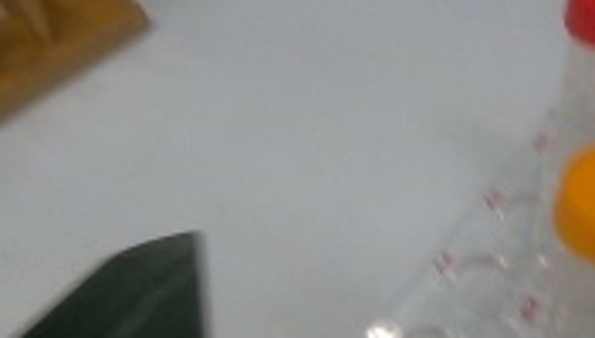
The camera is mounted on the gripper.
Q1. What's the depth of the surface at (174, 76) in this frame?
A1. Roughly 35.4cm.

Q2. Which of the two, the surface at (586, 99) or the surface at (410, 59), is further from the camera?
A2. The surface at (410, 59).

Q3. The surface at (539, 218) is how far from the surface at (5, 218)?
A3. Roughly 21.4cm.

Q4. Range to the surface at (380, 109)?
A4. Roughly 31.9cm.

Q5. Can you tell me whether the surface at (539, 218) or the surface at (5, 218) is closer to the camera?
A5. The surface at (539, 218).

